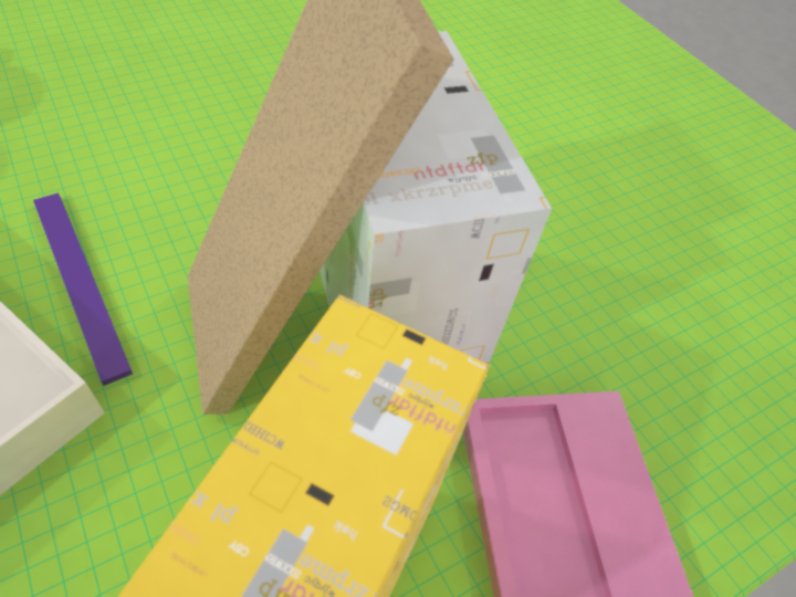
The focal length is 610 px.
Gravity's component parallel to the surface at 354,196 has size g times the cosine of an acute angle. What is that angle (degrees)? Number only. 0
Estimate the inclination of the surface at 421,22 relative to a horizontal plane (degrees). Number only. 25
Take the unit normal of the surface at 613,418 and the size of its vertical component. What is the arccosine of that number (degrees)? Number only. 0
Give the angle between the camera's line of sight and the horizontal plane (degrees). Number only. 53
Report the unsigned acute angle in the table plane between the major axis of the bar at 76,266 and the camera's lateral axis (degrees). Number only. 59
